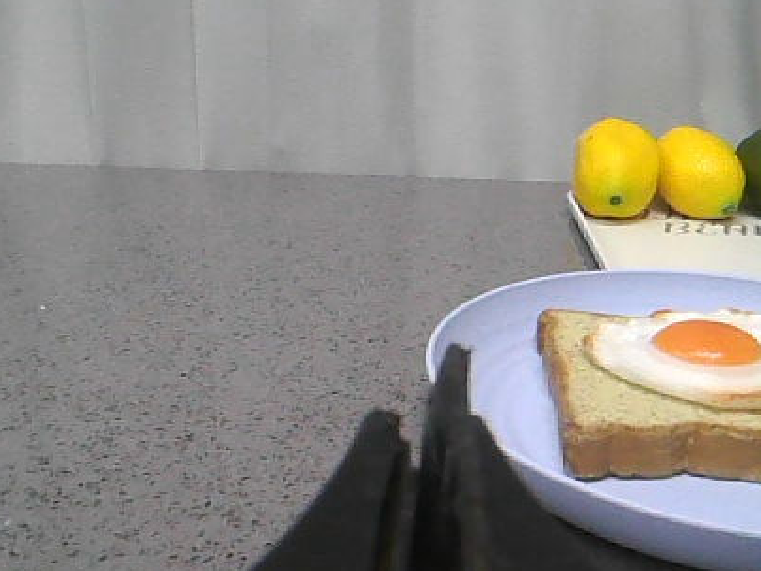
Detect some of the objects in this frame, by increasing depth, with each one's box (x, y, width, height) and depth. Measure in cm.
- yellow lemon: [573, 117, 86, 102], 63.4 cm
- yellow lemon: [659, 126, 87, 93], 64.4 cm

